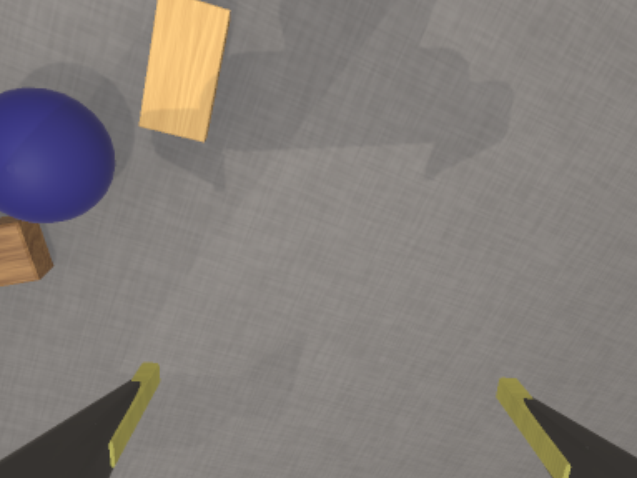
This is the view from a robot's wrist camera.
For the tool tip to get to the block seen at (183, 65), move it 2 inches to the left, 4 inches up and 3 inches forward.
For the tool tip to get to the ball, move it 4 inches to the left, 2 inches up and 2 inches forward.
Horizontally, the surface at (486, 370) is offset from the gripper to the right.
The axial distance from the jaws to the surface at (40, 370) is 4 inches.
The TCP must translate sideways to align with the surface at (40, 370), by 6 inches to the left.
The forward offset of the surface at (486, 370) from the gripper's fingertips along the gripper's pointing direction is 6 inches.
